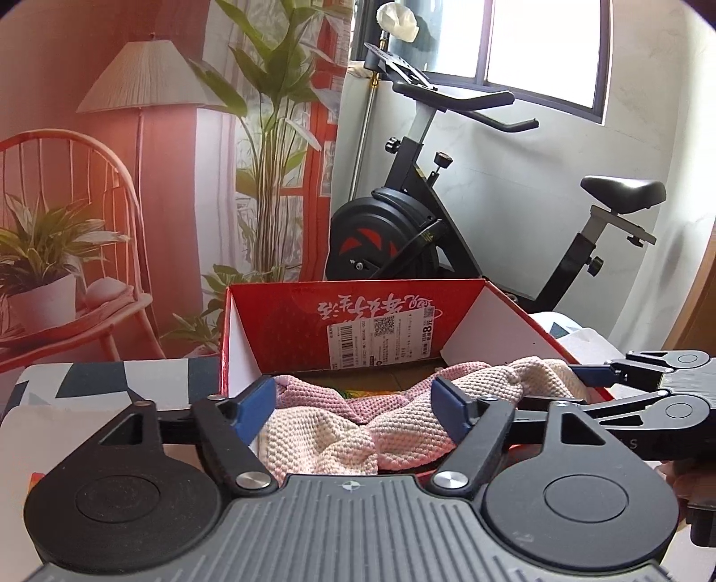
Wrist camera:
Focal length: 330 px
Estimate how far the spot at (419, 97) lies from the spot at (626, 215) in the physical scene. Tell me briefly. Approximately 672 mm.
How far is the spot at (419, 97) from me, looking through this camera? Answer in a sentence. I'd estimate 693 mm.
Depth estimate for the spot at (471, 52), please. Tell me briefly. Roughly 1070 mm.
